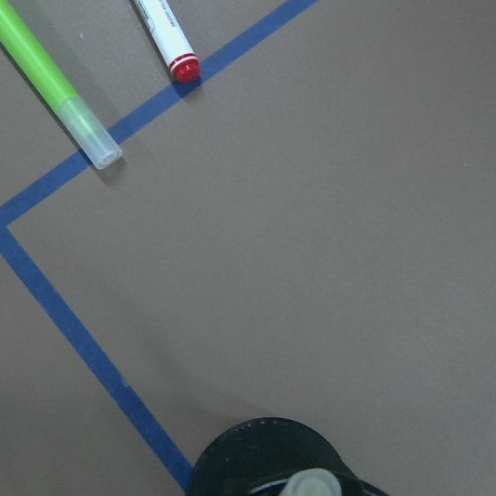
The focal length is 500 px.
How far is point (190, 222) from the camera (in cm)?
25.9
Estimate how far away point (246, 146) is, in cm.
26.8
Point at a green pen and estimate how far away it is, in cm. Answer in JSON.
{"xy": [72, 114], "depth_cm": 25.0}
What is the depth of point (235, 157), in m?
0.266
